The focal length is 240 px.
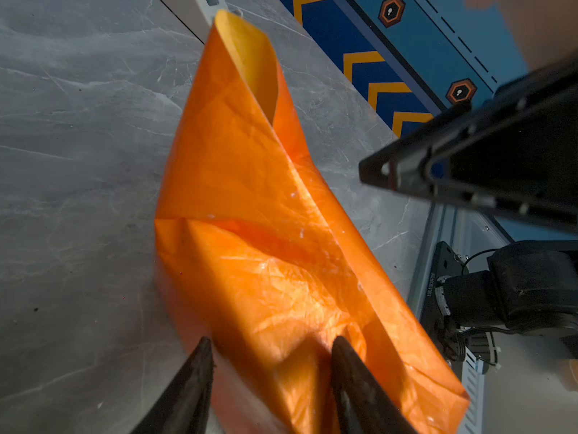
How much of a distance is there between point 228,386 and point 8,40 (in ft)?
1.03

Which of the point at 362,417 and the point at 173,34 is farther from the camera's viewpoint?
the point at 173,34

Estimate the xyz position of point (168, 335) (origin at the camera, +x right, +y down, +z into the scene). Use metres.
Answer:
(-0.090, 0.082, 0.177)

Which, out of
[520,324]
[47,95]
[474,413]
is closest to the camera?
[47,95]

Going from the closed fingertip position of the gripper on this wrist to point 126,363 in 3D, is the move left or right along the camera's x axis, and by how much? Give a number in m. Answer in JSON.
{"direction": "left", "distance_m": 0.104}

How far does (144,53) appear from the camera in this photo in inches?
10.25

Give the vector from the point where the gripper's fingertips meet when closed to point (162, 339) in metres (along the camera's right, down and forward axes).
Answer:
(-0.087, 0.035, 0.078)

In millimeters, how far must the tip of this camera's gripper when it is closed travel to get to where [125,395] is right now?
129

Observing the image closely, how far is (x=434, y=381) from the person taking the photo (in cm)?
10.3

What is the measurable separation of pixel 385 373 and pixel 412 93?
0.57m

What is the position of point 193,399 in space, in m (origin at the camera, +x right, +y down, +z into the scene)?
(-0.026, 0.045, 0.064)

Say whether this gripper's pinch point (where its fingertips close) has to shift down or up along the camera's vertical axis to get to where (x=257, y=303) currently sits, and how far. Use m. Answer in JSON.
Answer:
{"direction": "up", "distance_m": 0.020}

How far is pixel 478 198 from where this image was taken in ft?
0.35

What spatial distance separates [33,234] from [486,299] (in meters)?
0.45

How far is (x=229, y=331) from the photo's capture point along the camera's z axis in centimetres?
8.5

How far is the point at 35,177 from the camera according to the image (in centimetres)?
16.8

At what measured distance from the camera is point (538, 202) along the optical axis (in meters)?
0.10

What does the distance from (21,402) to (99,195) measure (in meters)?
0.13

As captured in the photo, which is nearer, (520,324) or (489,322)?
(520,324)

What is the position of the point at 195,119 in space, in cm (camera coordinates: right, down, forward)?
(-3.2, -3.1, 8.1)

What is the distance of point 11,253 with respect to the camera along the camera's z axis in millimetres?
147

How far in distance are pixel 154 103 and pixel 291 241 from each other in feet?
0.79

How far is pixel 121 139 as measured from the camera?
212mm

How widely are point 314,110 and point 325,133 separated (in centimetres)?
4.3

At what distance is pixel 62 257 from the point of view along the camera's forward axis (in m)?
0.16

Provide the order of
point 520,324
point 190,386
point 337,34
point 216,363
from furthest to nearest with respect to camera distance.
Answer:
point 337,34
point 520,324
point 216,363
point 190,386

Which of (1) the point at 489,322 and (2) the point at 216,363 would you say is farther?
(1) the point at 489,322
